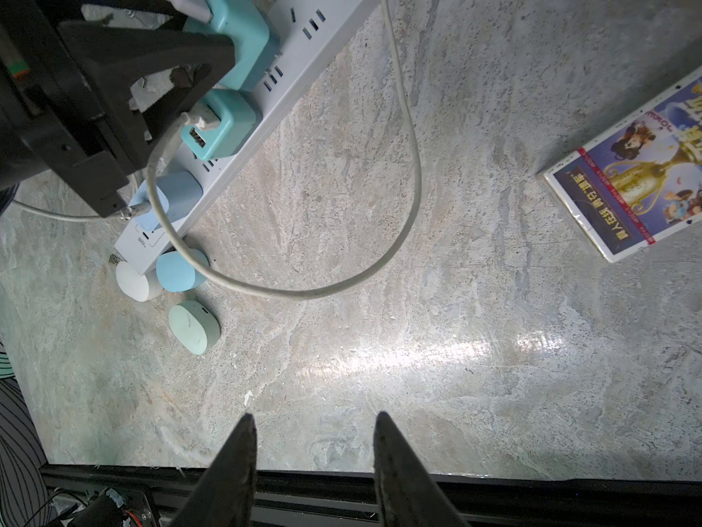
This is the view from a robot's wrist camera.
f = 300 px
**Could you tell me the side and height adjustment to line the gripper up with the teal charger at (217, 143)?
1) 7 centimeters to the left / 6 centimeters down
2) 7 centimeters to the right / 6 centimeters down
3) 7 centimeters to the left / 6 centimeters up
4) 7 centimeters to the right / 6 centimeters up**
3

**The teal charger at (217, 143) — how far ahead of the fingertips along the approach axis?
1) 17 centimeters
2) 25 centimeters**
1

